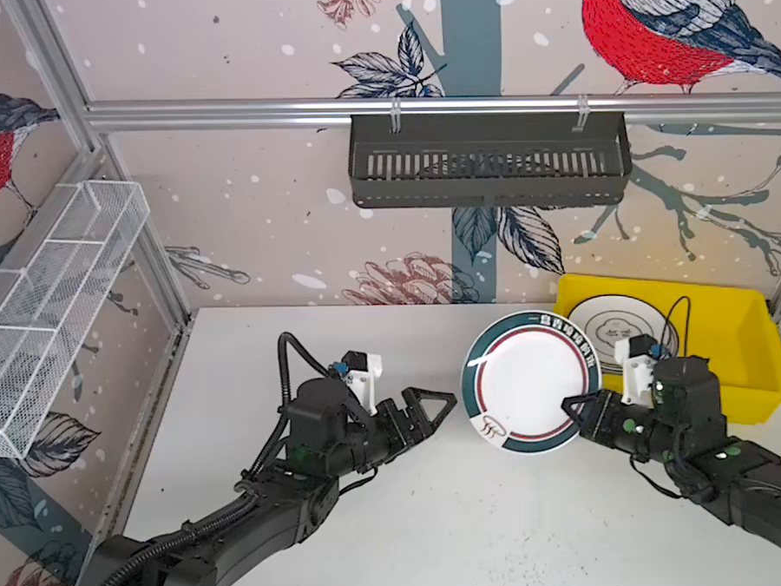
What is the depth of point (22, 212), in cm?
86.9
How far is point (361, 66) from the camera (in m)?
0.949
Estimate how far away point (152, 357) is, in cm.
121.3
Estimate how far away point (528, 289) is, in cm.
126.5
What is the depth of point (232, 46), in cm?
92.2
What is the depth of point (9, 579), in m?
0.809
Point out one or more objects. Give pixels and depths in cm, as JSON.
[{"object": "black hanging wire basket", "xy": [418, 162], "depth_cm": 110.4}]
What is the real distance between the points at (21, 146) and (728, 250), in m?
1.168
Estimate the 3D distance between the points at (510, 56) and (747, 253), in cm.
60.3
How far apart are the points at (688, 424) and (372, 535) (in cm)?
49.7
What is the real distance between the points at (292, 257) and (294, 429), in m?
0.587
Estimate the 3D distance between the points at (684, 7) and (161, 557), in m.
0.945
